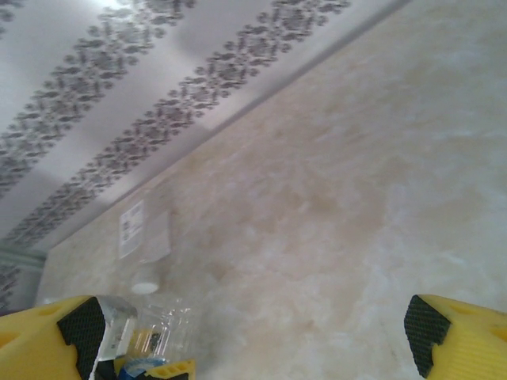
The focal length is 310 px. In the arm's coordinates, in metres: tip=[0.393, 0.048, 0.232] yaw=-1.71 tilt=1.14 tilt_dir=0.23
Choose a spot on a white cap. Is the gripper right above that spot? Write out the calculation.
White cap: pixel (146, 279)
Where the gripper would land: (429, 355)
Gap right in the image: about -0.333 m
Gap up in the image: about 0.113 m
Image right, in the arm's axes = (cos(yaw), sin(yaw)) = (cos(-1.71), sin(-1.71)) = (-0.139, -0.990)
Image up, in the arm's axes = (-sin(yaw), cos(yaw)) = (0.990, -0.139)
Move = gap right * image right + gap up * image up = -0.333 * (-0.139, -0.990) + 0.113 * (0.990, -0.139) = (0.158, 0.314) m
Goal = tip + move = (0.393, 0.048) + (0.158, 0.314) = (0.551, 0.362) m
Length of the move = sqrt(0.158^2 + 0.314^2) = 0.352 m
Lined up (within 0.02 m)? 0.352 >= 0.02, so no
